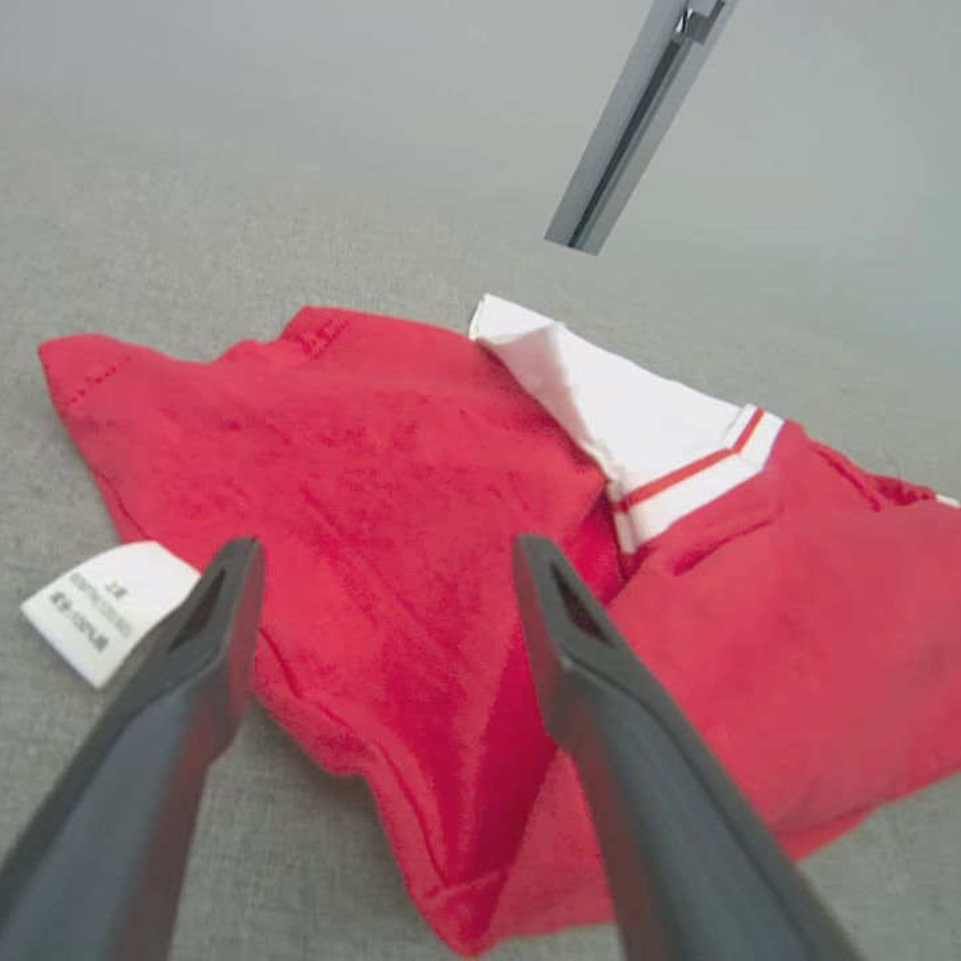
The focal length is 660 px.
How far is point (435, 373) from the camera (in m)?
0.205
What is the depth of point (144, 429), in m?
0.160
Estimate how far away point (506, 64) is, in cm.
60.9
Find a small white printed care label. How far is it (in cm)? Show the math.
Pixel: (103, 609)
Edge pixels: (58, 651), (158, 544)
Span in pixels = √((158 - 58)² + (651 - 544)²) = 146 px
Actual span ≈ 2.9 cm
Depth = focal length × actual span / span in pixels = 660 × 2.9 / 146 = 13.1 cm
